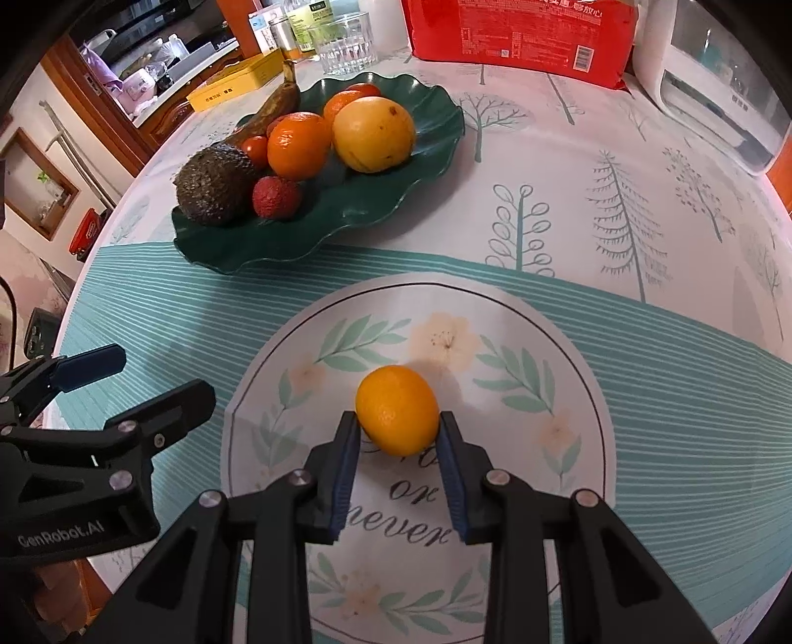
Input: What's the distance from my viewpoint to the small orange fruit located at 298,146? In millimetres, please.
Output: It's roughly 142 millimetres from the lens.
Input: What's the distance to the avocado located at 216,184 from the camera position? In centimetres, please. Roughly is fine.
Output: About 15 centimetres from the camera.
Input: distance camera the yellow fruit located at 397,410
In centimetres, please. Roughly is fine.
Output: It's roughly 10 centimetres from the lens.
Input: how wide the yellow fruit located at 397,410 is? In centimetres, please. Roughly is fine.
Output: Roughly 3 centimetres.
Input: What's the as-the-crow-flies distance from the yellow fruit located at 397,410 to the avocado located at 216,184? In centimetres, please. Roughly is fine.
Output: That's roughly 17 centimetres.
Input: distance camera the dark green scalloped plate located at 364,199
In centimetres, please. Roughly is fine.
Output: That's 17 centimetres.
